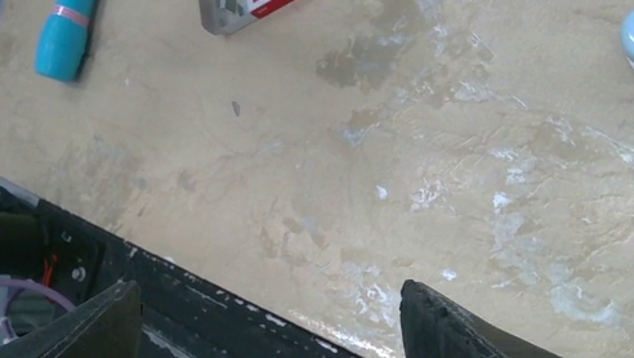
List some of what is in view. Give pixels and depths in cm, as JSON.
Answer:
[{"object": "teal cylinder", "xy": [65, 28], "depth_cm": 54.8}]

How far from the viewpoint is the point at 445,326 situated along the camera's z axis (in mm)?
113

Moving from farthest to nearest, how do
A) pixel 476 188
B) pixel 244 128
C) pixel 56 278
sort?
pixel 56 278
pixel 244 128
pixel 476 188

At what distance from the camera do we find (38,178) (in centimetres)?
59.6

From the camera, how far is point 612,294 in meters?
0.300

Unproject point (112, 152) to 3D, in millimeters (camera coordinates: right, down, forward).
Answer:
(-199, -26, 534)

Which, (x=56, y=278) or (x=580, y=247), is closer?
(x=580, y=247)

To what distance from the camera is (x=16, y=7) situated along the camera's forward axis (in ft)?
2.206

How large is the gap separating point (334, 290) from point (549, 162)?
15.7 cm

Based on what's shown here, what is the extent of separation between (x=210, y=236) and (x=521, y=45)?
0.864 feet

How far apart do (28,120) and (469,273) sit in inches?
20.57

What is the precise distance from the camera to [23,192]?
1.997 feet

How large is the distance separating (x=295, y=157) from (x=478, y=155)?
133 mm

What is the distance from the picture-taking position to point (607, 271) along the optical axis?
0.303 meters

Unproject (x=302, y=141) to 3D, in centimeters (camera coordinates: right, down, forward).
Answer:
(-1.2, -2.7, 41.9)

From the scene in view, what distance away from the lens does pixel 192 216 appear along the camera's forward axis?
0.465 m

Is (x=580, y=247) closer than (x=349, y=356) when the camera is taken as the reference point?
Yes

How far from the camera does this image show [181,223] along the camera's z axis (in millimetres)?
471
